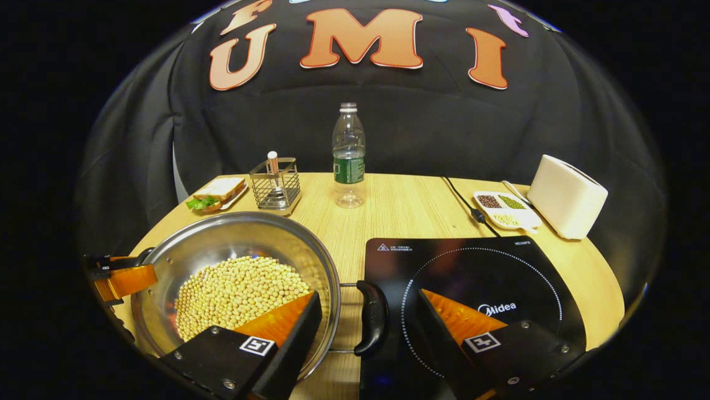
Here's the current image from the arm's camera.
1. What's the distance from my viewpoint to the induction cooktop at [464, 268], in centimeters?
The induction cooktop at [464, 268] sits about 20.0cm away.
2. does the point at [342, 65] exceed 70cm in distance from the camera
no
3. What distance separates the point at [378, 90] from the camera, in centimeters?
Close to 49.5cm.
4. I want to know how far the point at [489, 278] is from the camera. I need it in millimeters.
About 179mm.
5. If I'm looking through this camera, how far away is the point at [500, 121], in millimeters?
It's 490mm away.
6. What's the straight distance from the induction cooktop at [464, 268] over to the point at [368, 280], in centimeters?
About 11.9cm apart.
